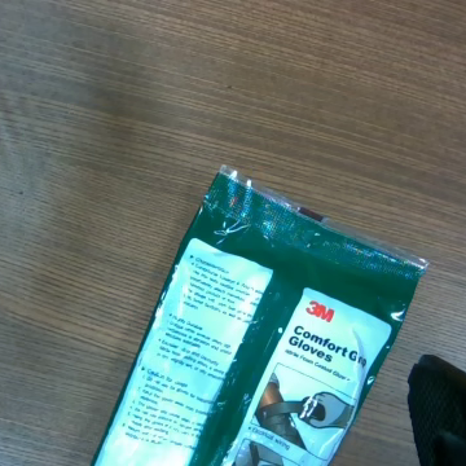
> What's the straight-line gap from fingertip to the packet at column 289, row 291?
15.7 cm
